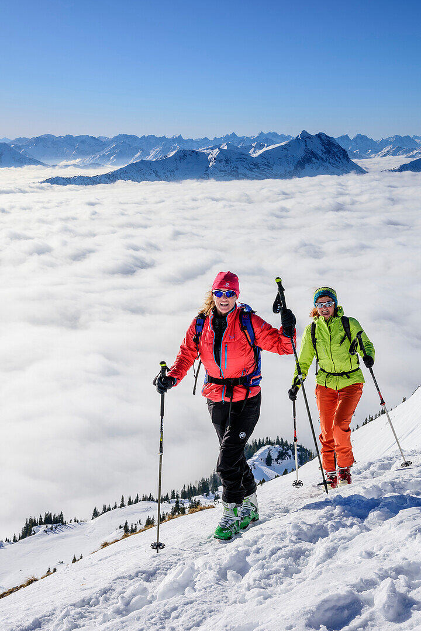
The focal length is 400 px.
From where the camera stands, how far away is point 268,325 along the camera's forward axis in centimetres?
554

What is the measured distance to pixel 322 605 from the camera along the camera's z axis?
3.32m

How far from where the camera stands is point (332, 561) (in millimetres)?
4200

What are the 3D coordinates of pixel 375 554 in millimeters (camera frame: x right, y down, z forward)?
(1678, 2442, 4096)

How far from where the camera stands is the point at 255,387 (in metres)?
5.69

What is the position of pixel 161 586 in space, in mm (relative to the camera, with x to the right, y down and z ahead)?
(-515, 2870, 4239)

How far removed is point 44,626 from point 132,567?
1188 mm

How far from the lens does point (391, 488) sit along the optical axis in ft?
18.9

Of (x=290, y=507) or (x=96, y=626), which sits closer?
(x=96, y=626)

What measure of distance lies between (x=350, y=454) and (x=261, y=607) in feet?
13.3

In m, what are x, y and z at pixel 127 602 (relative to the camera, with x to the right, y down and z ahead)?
(-0.85, 2.93, 4.09)

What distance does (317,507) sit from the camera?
5615mm

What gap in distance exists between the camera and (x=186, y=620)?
3632 mm

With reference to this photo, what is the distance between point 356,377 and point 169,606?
450cm

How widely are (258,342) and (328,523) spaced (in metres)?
2.41

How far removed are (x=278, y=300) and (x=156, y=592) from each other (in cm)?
396

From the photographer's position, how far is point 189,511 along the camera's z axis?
11.1m

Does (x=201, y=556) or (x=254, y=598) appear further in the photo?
(x=201, y=556)

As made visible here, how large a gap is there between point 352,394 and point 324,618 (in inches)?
159

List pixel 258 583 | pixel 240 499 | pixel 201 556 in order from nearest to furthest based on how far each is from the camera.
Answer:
pixel 258 583
pixel 201 556
pixel 240 499

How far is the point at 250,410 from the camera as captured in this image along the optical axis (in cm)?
563

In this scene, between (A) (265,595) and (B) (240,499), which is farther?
(B) (240,499)

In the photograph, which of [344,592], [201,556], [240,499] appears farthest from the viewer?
[240,499]
